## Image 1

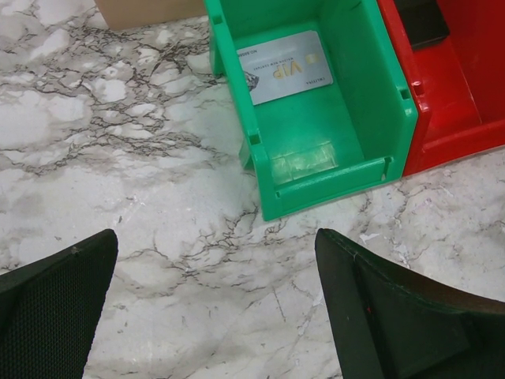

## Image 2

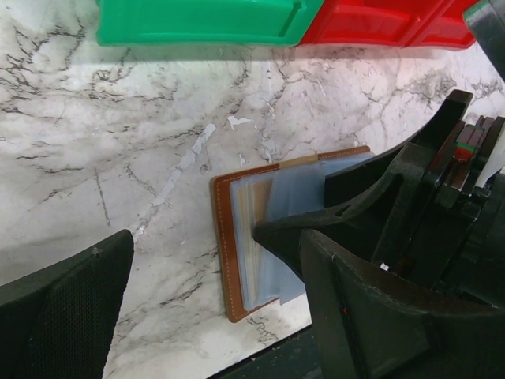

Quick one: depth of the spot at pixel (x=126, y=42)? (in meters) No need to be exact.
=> Seen from the camera, the spot at pixel (x=126, y=42) lies at a depth of 0.15 metres.
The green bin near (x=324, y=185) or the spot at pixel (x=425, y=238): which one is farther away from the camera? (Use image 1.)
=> Measured from the camera, the farther of the green bin near (x=324, y=185) and the spot at pixel (x=425, y=238) is the spot at pixel (x=425, y=238).
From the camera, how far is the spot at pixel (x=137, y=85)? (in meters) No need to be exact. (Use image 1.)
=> The z-distance from the camera to the spot at pixel (x=137, y=85) is 0.31 metres.
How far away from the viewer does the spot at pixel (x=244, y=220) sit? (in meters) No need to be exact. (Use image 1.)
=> From where the picture was taken, the spot at pixel (x=244, y=220) is about 0.30 metres away.
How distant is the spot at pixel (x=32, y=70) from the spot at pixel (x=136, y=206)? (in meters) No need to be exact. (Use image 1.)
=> As the crow flies, the spot at pixel (x=136, y=206) to the spot at pixel (x=32, y=70) is 0.16 metres.
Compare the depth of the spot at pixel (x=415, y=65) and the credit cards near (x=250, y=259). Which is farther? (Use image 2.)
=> Measured from the camera, the farther of the spot at pixel (x=415, y=65) and the credit cards near (x=250, y=259) is the spot at pixel (x=415, y=65).
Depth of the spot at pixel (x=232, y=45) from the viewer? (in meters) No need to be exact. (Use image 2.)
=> Relative to the camera, the spot at pixel (x=232, y=45) sits at a depth of 0.22 metres.
